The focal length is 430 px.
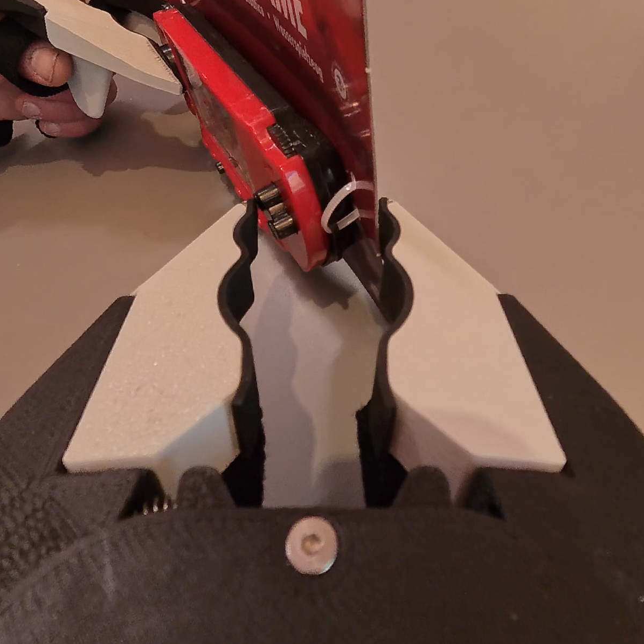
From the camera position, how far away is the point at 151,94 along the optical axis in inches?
11.79

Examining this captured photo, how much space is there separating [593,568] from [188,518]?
0.158 feet

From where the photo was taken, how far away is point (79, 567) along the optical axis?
2.08 inches

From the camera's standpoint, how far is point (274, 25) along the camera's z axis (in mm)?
120

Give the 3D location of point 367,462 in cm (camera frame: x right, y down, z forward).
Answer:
(1.6, 4.8, 16.9)

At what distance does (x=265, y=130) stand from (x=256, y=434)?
0.377 feet

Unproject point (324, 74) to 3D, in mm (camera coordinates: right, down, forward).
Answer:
(1, -68, 108)

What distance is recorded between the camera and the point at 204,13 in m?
0.169

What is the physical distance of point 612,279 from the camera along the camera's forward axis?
0.168 metres

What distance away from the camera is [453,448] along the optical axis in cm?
6.9

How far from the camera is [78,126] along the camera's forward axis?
268mm

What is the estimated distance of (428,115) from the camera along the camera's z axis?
22.2 centimetres

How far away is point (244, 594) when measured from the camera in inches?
2.03

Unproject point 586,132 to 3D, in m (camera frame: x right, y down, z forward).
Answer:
(0.125, -0.091, 0.193)
